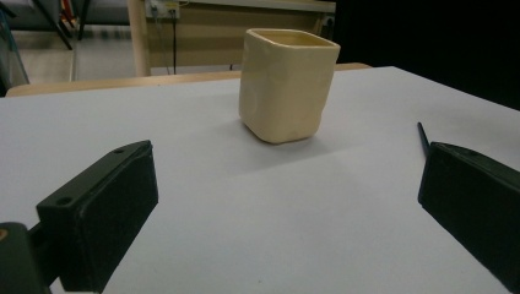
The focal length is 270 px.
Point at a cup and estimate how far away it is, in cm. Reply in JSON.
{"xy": [286, 85], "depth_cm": 26.2}
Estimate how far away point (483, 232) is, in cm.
7.1
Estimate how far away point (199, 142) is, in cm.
29.8
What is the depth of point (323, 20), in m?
1.875
